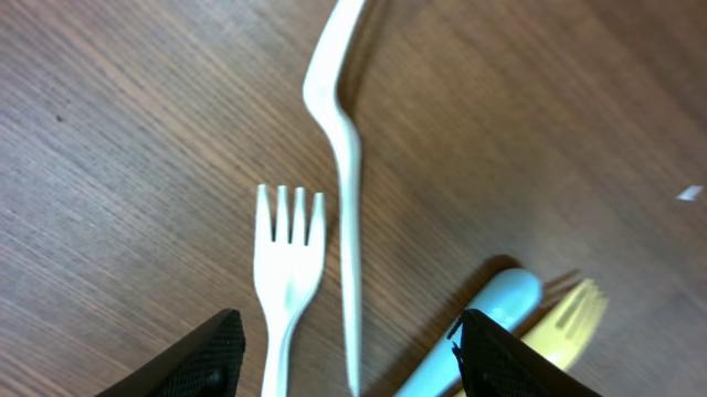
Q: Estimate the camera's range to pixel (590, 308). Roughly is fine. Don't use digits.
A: One hundred fifty-three millimetres.
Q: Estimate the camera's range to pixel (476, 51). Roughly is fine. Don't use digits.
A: One hundred twenty-five millimetres.
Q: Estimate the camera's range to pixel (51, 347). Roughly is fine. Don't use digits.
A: One hundred fifty-two millimetres.
